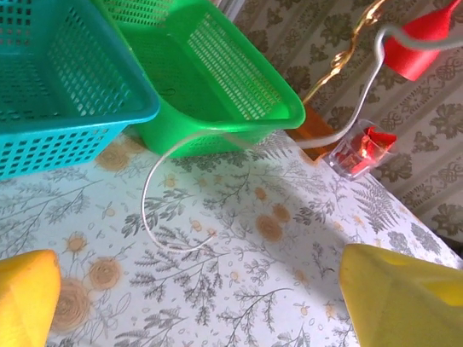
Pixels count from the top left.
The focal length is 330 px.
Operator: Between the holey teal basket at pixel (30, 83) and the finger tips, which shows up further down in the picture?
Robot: The finger tips
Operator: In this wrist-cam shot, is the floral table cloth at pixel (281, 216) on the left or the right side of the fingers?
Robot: Right
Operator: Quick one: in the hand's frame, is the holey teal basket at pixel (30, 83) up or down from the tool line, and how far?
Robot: 0.041 m down
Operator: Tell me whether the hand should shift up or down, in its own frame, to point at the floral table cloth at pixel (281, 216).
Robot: Down
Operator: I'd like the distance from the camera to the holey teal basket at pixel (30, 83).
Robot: 0.411 m
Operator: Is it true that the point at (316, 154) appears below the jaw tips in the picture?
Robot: No
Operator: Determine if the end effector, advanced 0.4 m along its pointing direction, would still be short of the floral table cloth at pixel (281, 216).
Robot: No
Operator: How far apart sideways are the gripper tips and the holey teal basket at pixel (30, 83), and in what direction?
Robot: 0.206 m left
